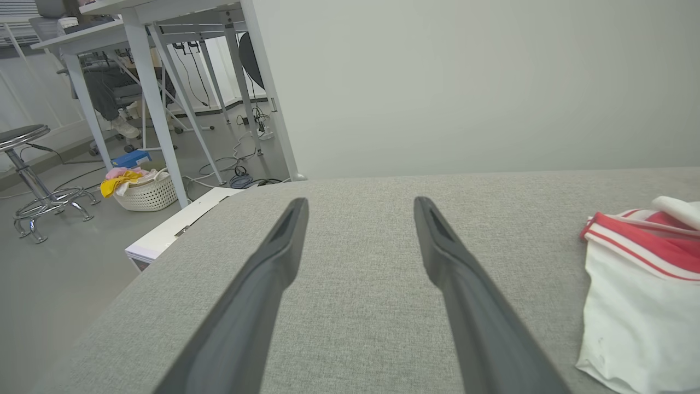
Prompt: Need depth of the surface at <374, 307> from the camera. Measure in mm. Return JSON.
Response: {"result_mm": 223}

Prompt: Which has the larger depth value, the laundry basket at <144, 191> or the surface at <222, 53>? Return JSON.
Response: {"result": "surface at <222, 53>"}

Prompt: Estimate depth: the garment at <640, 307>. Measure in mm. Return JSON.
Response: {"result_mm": 184}

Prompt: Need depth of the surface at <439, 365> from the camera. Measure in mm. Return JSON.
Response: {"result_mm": 179}

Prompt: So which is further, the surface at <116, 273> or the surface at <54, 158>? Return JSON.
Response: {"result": "surface at <54, 158>"}

